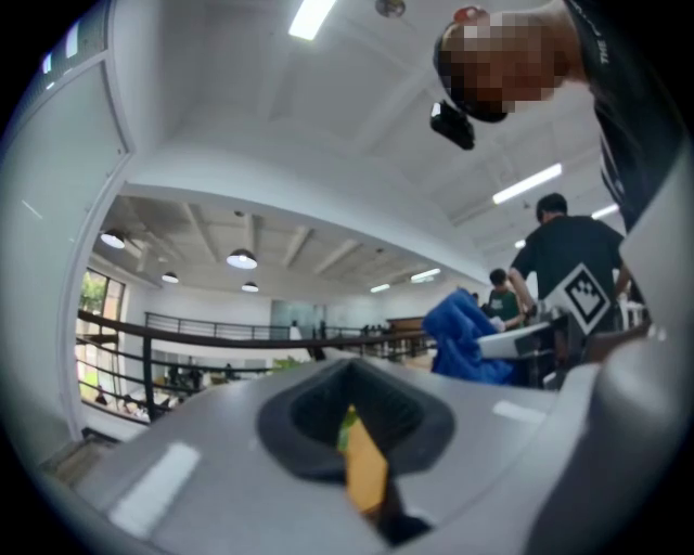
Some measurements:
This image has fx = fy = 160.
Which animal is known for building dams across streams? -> The beaver is known for building dams across streams.
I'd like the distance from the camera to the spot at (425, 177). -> 2.44 m
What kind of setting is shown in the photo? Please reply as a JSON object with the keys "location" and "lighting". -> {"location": "large indoor hall with white walls and dark railings", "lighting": "ceiling lights and hanging lamps"}
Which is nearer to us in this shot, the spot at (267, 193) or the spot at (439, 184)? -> the spot at (267, 193)
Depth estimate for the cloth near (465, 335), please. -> 0.15 m
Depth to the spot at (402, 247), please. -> 2.10 m
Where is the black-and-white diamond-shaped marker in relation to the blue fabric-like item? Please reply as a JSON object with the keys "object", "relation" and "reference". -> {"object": "black-and-white diamond-shaped marker", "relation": "to the right of", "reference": "blue fabric-like item"}
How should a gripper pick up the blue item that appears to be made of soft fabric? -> It should pinch a fold of the fabric gently and lift it slowly so that it does not snag on anything nearby.
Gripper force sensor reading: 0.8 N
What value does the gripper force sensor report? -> The gripper force sensor reports 0.8 N.
